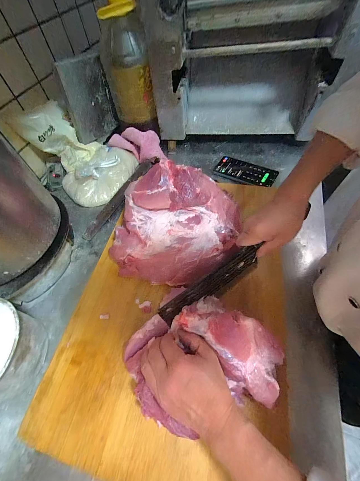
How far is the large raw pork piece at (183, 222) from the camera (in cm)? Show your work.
Edges: (196, 168), (161, 284)
Real span ≈ 24.7 cm
Span in the image = sqrt((196 - 161)^2 + (284 - 168)^2) = 121 px
Focal length ≈ 200 px
Distance from the camera = focal length * real span / span in the image = 200 * 24.7 / 121 = 40.8 cm
